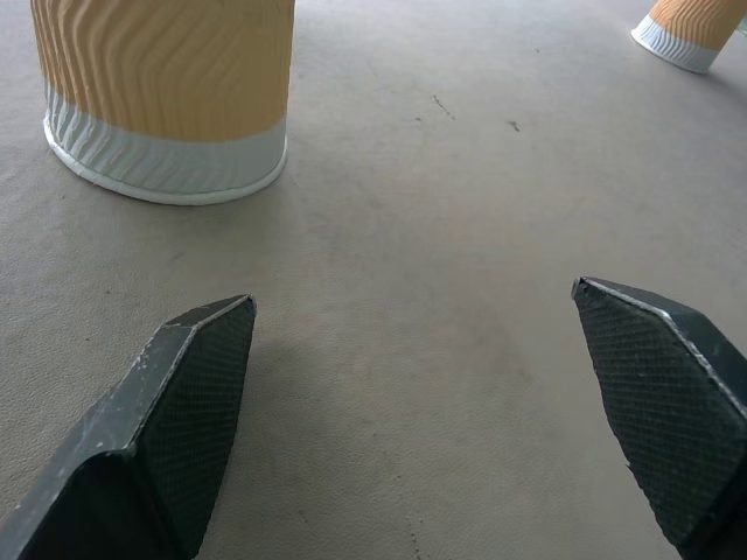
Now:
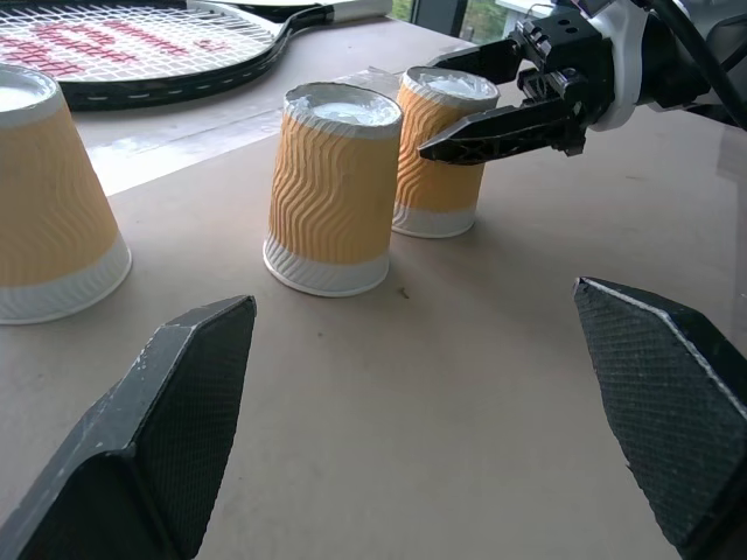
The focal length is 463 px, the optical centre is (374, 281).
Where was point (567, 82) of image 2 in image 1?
out of view
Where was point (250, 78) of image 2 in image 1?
out of view
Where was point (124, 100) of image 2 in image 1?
out of view
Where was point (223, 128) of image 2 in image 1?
out of view
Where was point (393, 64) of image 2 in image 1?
out of view
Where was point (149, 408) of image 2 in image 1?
on the gripper
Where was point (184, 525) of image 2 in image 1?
on the gripper
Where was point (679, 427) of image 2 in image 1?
on the gripper
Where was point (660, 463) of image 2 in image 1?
on the gripper
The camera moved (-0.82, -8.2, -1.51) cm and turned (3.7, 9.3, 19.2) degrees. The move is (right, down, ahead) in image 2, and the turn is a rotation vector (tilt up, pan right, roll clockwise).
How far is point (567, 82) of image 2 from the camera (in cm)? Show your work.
Match in image 1: out of view, so can't triangulate
Estimated depth: about 22.3 cm
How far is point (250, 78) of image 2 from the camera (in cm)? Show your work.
Match in image 1: out of view, so can't triangulate
Estimated depth: about 43.6 cm
